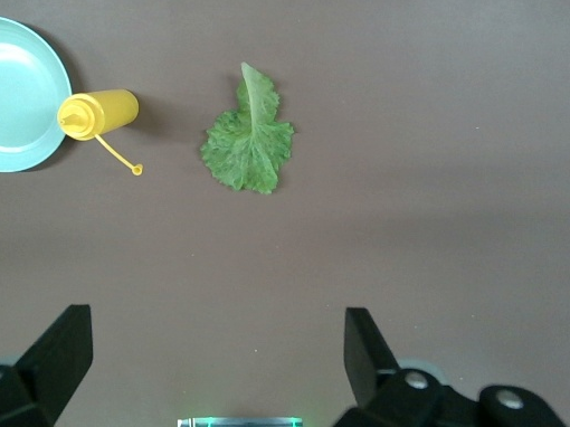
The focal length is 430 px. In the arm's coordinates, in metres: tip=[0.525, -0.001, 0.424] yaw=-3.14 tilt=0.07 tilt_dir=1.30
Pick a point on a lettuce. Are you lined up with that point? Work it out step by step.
Lettuce: pixel (249, 138)
Spot straight below the gripper: (245, 148)
Error right in the image ≈ 0.005 m
Error up in the image ≈ 0.014 m
Image right, in the arm's axes = (cos(yaw), sin(yaw)) = (cos(-3.14), sin(-3.14)) = (-1.000, -0.002)
Image up, in the arm's axes = (-sin(yaw), cos(yaw)) = (0.002, -1.000)
Move = error right × image right + error up × image up = 0.005 × (-1.000, -0.002) + 0.014 × (0.002, -1.000) = (-0.005, -0.014) m
New position = tip + move = (0.525, -0.001) + (-0.005, -0.014) = (0.520, -0.015) m
Distance to move = √((-0.005)² + (-0.014)²) = 0.015 m
Lined up (within 0.02 m)? 0.015 < 0.02, so yes
